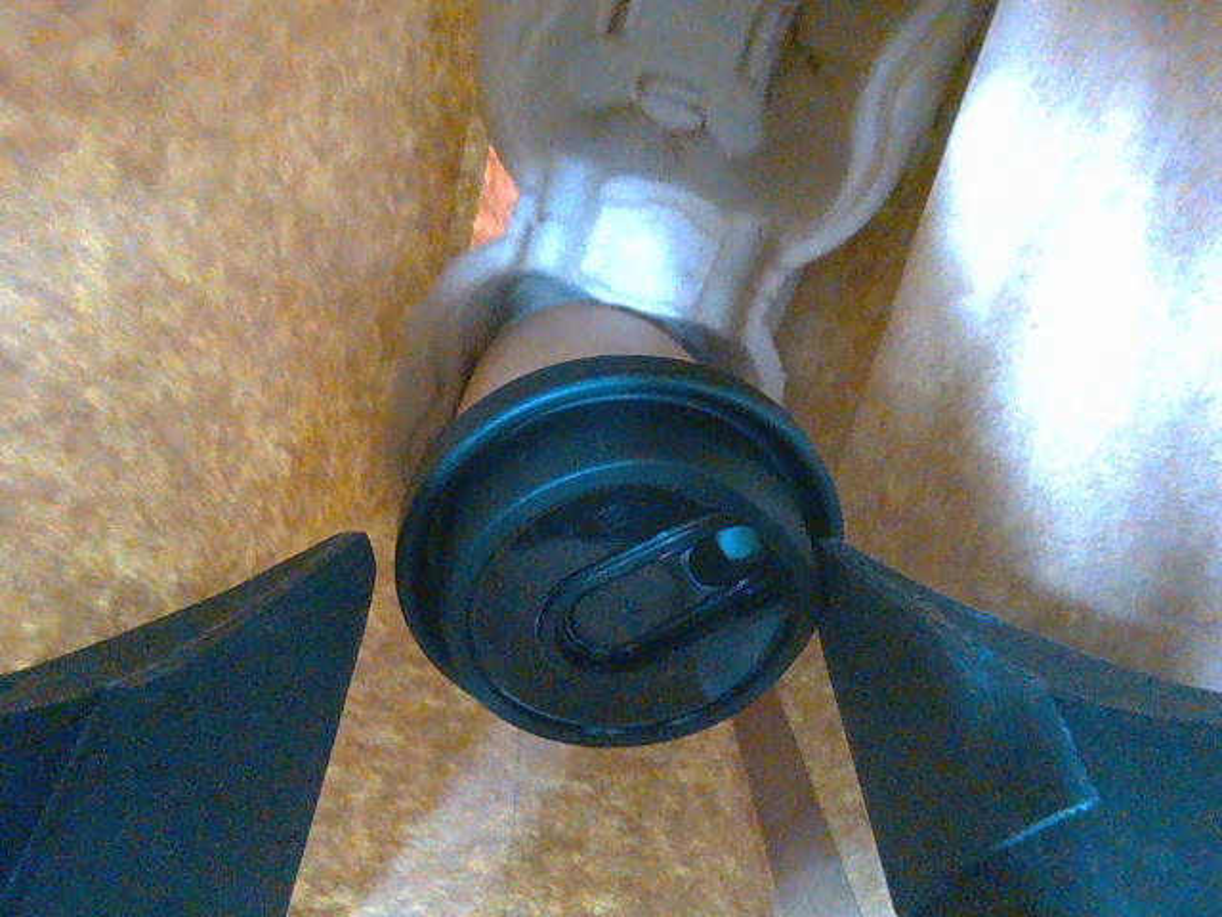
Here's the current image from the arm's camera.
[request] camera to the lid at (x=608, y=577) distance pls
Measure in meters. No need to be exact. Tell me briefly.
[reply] In camera coordinates, the lid at (x=608, y=577) has a depth of 0.13 meters.
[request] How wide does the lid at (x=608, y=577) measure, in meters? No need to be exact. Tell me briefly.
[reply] The real-world width of the lid at (x=608, y=577) is close to 0.07 meters.
